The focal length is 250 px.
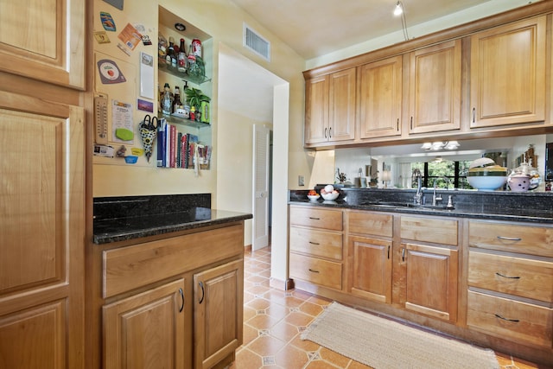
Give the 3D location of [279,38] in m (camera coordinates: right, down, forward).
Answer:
(0.03, -1.49, 2.55)

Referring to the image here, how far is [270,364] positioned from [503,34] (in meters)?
2.85

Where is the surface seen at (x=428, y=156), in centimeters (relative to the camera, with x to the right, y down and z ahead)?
(149, -27, 246)

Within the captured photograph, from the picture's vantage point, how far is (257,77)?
105 inches

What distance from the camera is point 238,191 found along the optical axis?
155 inches

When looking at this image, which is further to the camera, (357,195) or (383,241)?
(357,195)

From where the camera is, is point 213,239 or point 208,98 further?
point 208,98

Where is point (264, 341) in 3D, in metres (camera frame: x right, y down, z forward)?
(-0.08, 1.12, 1.79)

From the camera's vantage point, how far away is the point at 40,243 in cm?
81

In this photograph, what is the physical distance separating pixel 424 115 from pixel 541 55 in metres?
0.77

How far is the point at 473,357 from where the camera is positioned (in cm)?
166

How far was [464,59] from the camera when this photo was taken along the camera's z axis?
2.01m

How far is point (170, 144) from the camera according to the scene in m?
1.61

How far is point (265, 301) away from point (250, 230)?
1.79 m

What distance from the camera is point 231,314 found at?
1.45 m

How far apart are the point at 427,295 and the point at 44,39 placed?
256 cm

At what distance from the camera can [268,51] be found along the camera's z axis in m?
2.42

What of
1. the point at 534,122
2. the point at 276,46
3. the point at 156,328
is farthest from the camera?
the point at 276,46

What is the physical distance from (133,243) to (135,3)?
4.40ft

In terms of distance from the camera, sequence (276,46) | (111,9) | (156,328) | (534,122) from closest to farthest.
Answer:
(156,328) → (111,9) → (534,122) → (276,46)

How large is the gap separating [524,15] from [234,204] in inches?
139

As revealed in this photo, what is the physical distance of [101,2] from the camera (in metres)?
1.30

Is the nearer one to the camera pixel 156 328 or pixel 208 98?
pixel 156 328
